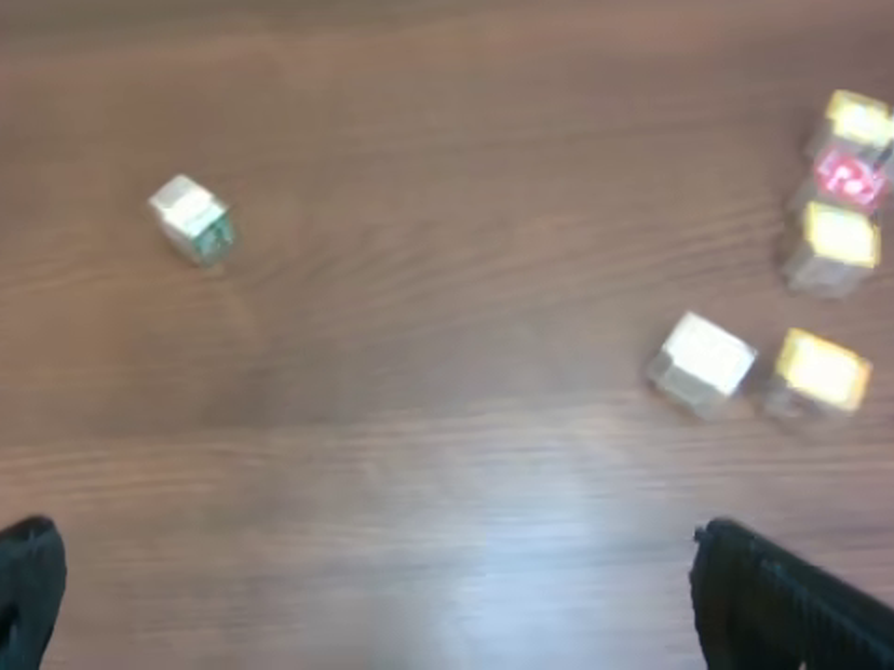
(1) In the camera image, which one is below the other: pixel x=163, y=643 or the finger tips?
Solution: Pixel x=163, y=643
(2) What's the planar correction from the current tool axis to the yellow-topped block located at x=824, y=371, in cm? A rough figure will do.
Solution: Right: 22cm, down: 7cm
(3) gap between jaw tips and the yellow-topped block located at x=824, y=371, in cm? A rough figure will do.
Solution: About 29cm
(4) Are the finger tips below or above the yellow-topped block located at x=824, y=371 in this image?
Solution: Below
